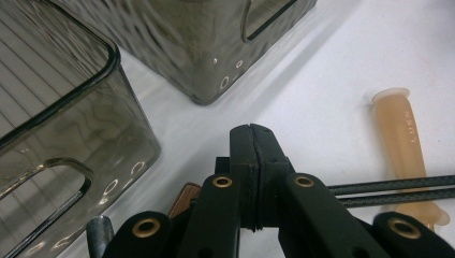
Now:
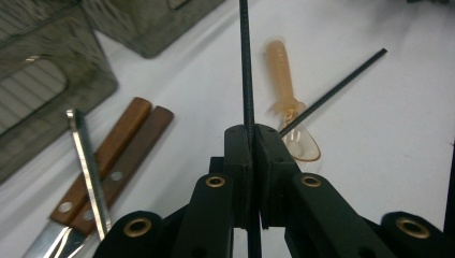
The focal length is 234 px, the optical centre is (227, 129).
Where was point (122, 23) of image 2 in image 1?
[172, 59]
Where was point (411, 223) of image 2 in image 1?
on the gripper
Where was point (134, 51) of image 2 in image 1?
[183, 91]
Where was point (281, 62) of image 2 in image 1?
[406, 131]
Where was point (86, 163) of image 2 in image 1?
out of view
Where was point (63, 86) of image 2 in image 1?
[82, 187]
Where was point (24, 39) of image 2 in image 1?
[4, 156]
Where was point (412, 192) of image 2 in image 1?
out of view
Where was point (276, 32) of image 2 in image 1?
[380, 68]
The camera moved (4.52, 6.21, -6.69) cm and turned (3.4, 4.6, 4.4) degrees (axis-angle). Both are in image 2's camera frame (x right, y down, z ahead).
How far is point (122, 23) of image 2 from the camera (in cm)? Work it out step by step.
Match in image 1: (172, 59)
Lens distortion: small
Corrected for the turn = (172, 59) rotated by (-3.4, -4.6, -4.4) degrees = (148, 78)
Parallax in y = 78 - 23 = 55 px
Pixels from centre = 78 - 129 = -51 px
Depth = (focal length × move down - pixels from centre × move ahead) / parallax = (234 × 6.21 - (-51) × (-6.69)) / 55 = (1453.14 - 341.19) / 55 = 1111.95 / 55 = 20.2 cm
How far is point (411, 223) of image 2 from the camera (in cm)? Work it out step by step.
Match in image 1: it moves with the camera, so can't triangulate
Depth by eye ≈ 5.7 cm
